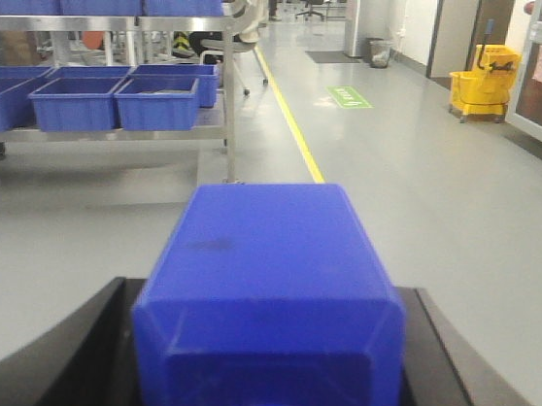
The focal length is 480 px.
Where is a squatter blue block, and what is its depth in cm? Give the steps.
Pixel: (269, 315)
Opposite edges: (134, 325), (403, 325)
Span in pixels = 403 - 134 = 269 px
Real span: about 4.3 cm
Depth = focal length * real span / span in pixels = 480 * 4.3 / 269 = 7.7 cm
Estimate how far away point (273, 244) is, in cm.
9.7
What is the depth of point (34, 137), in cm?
201.0
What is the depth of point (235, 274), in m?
0.085
